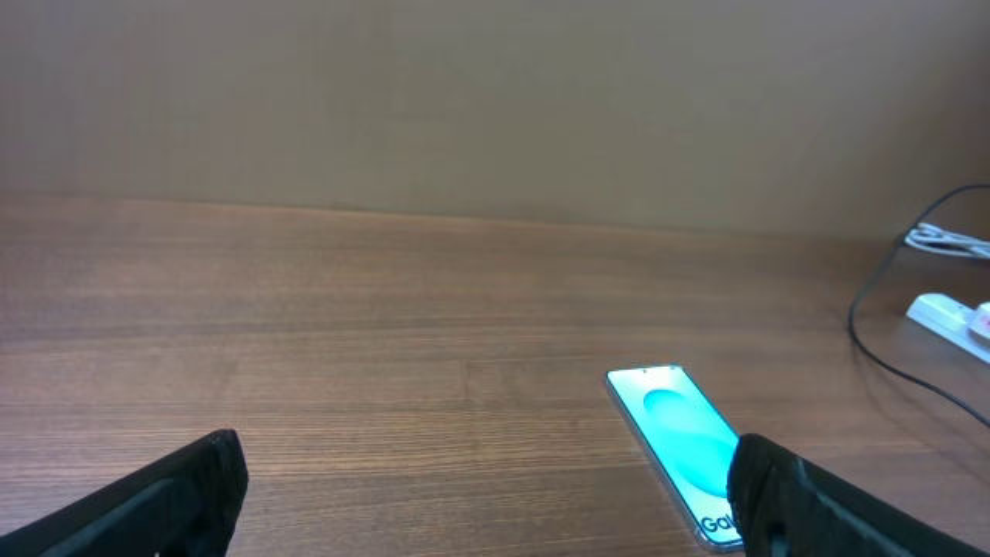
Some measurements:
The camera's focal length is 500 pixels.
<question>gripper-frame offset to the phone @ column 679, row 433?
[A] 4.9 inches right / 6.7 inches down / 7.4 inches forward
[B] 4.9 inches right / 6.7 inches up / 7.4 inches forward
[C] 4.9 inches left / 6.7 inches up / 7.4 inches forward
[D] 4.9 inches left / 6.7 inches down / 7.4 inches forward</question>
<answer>A</answer>
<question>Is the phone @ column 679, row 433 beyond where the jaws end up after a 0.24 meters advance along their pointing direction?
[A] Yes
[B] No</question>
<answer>B</answer>
